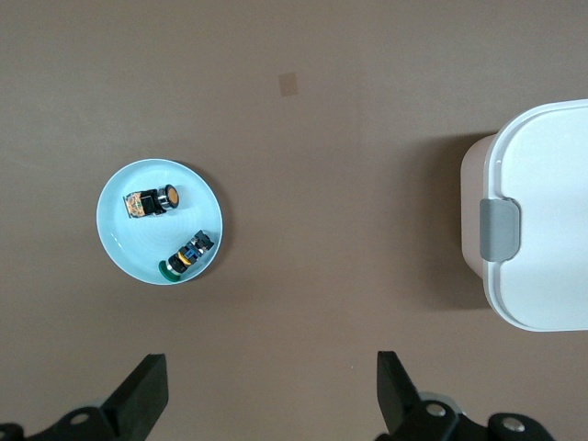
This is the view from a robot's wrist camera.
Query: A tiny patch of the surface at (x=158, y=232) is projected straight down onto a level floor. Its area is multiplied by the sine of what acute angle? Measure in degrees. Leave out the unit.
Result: 90
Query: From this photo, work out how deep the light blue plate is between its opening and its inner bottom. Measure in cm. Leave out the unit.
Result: 1.6
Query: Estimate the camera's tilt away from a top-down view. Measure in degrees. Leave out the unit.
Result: 10
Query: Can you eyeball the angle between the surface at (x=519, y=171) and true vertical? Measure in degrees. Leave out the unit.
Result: 90
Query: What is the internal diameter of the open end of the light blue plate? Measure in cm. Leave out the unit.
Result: 17.6
